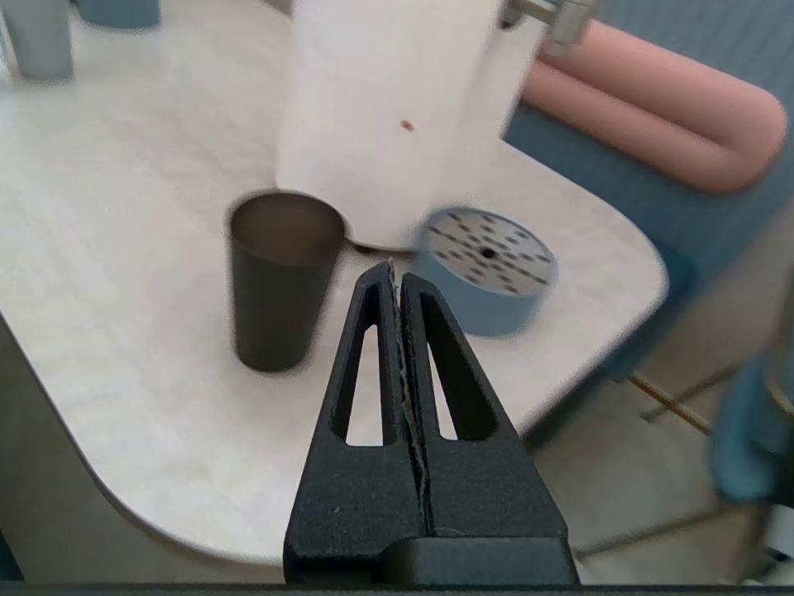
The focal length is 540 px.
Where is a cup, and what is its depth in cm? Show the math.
Position in the image: (285, 226)
Edge pixels: (286, 192), (286, 369)
Size in pixels = 369 − 192 = 177 px
Physical size ≈ 12.4 cm
Distance from the camera = focal length × physical size / size in pixels = 540 × 12.4 / 177 = 37.8 cm
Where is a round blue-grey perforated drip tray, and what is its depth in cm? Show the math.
Position in the image: (484, 259)
Edge pixels: (421, 232), (537, 306)
Size in pixels = √((537 − 421)² + (306 − 232)²) = 138 px
Physical size ≈ 11.6 cm
Distance from the camera = focal length × physical size / size in pixels = 540 × 11.6 / 138 = 45.4 cm
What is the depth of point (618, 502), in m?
1.296
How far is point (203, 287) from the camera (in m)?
0.447
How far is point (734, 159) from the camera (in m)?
1.118
